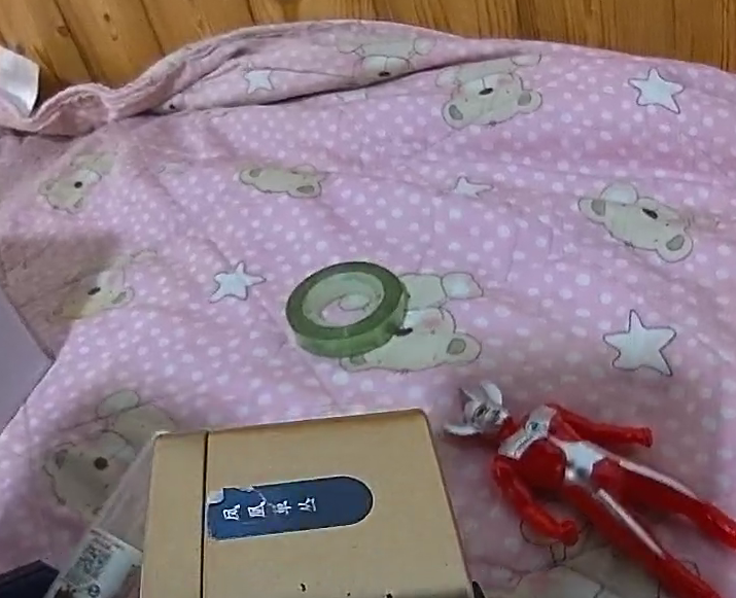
- What is the depth value of point <60, 42>? In metres, please. Roughly is fine.
- Approx. 0.49 metres.
- Which of point <93, 139> and point <358, 240> is the camera farther from?
- Point <93, 139>.
- Could you work out the distance between point <358, 240> and point <252, 222>? In metres, please. Roughly is fine.
- Approx. 0.06 metres.
- Which is further off, point <471, 150> or point <67, 473>?
- Point <471, 150>.
- Which is farther away in this picture, point <278, 340> or point <252, 222>?
- Point <252, 222>.
